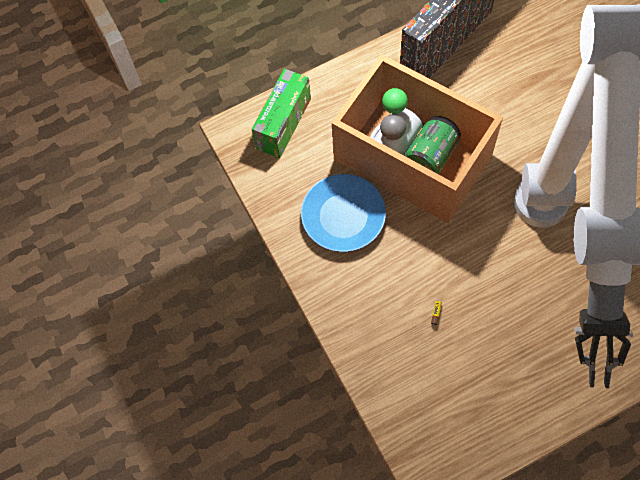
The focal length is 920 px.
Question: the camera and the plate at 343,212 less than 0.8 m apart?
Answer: no

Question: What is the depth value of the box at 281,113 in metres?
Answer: Approximately 2.04 m.

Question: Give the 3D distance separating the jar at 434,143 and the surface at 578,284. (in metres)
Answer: Just about 0.43 m.

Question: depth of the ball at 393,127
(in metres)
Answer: 1.96 m or so.

